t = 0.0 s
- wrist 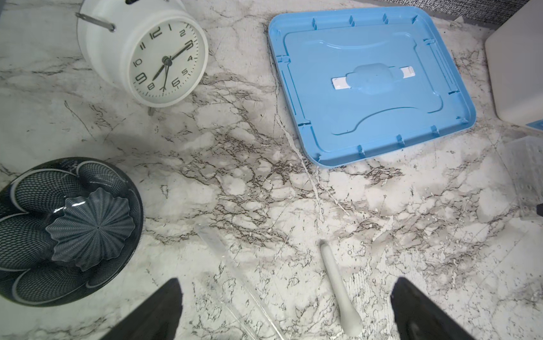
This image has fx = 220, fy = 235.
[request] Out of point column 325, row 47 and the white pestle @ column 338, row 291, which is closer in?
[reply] white pestle @ column 338, row 291
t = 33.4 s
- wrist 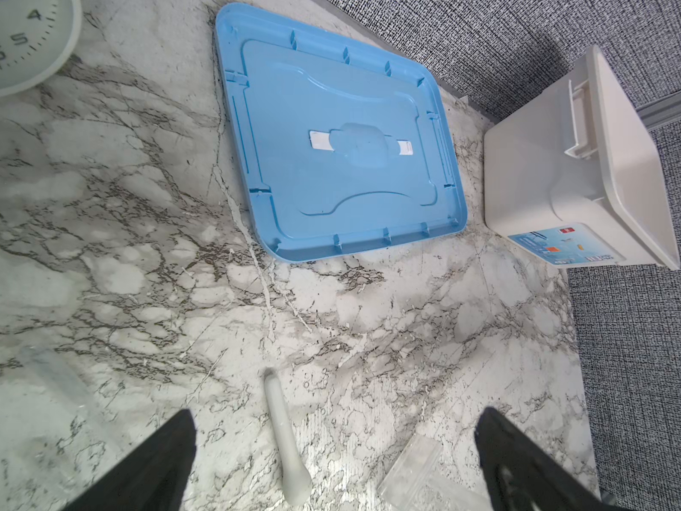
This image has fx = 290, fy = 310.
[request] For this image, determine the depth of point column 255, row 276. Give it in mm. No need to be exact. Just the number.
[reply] 259
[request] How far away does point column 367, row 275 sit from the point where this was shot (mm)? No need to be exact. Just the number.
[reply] 334
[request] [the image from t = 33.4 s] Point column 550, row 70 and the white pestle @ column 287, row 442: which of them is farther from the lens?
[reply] point column 550, row 70
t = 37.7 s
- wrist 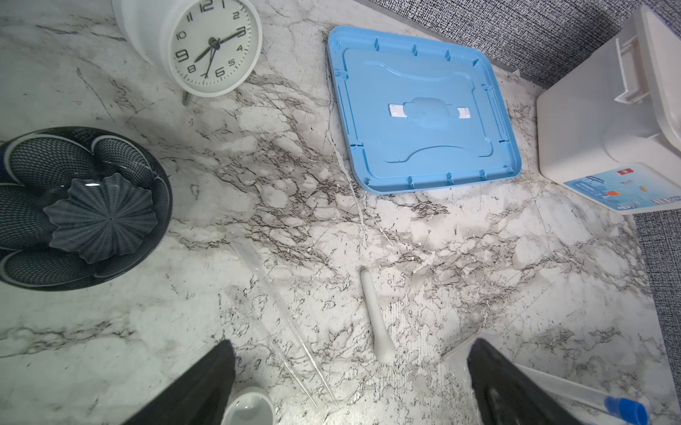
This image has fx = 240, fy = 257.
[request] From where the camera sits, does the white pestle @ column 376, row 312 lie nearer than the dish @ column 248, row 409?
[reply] no
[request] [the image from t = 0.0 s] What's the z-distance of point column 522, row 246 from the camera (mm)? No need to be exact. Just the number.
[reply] 324
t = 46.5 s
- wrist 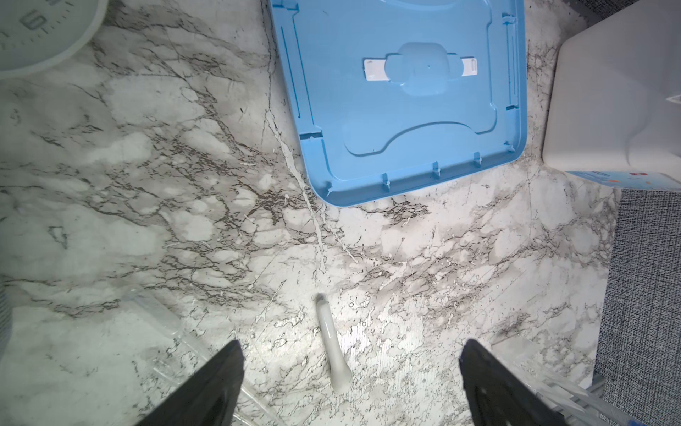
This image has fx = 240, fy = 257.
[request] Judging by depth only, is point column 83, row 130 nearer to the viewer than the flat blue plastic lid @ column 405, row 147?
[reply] yes
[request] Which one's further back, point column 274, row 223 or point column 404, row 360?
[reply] point column 404, row 360
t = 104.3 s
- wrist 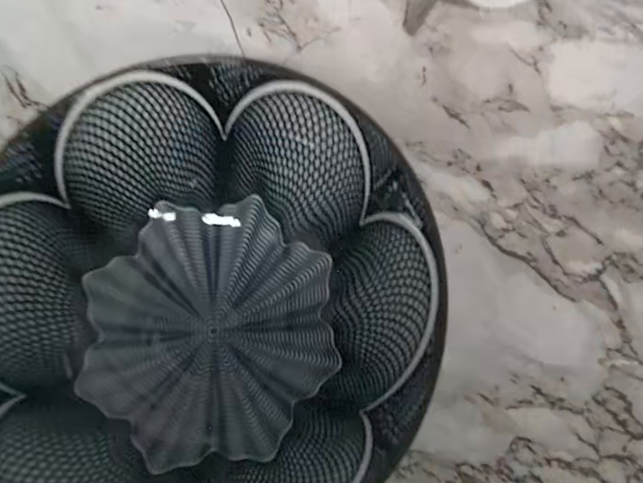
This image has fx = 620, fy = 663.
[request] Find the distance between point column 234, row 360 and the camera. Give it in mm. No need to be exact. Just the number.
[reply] 179
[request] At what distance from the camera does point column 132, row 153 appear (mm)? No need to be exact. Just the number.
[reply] 170
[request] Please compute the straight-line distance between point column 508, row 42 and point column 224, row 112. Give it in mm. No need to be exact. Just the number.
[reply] 131
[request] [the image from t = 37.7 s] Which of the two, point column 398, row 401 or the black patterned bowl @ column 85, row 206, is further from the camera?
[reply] point column 398, row 401
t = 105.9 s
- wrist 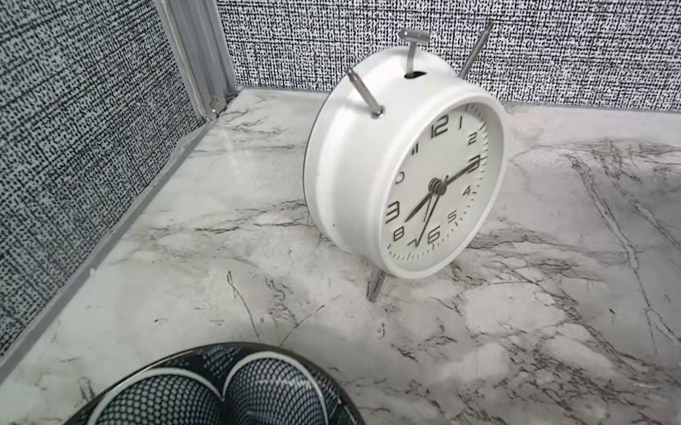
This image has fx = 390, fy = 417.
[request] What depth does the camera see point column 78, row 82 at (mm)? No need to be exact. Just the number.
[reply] 349
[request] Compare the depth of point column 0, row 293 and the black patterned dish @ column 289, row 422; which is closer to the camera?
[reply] black patterned dish @ column 289, row 422
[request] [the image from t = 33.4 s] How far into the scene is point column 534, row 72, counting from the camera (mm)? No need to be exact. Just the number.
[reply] 535
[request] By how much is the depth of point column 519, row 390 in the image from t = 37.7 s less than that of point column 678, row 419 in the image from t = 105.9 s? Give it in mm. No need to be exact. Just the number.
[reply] 96
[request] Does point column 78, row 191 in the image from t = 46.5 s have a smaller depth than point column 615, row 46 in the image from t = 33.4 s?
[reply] yes
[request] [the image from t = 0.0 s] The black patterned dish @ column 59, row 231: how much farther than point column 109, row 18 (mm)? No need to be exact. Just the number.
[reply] 33
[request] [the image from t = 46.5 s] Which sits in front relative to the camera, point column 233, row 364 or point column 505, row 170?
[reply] point column 233, row 364
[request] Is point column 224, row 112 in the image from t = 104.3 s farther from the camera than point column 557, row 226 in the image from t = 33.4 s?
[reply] no
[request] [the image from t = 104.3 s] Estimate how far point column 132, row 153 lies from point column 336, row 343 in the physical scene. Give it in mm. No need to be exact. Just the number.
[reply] 74
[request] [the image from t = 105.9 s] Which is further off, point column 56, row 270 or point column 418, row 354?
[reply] point column 56, row 270
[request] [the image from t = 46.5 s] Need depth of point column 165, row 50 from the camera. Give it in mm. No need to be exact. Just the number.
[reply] 181
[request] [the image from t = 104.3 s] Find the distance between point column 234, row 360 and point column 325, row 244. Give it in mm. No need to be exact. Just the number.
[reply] 40
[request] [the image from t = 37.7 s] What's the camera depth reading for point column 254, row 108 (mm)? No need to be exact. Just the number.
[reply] 293
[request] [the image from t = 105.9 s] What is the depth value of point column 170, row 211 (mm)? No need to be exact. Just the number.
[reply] 308
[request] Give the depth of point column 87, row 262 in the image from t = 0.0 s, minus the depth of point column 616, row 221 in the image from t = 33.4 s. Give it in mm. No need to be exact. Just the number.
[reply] -160
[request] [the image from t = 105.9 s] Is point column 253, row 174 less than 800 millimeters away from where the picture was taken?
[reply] yes
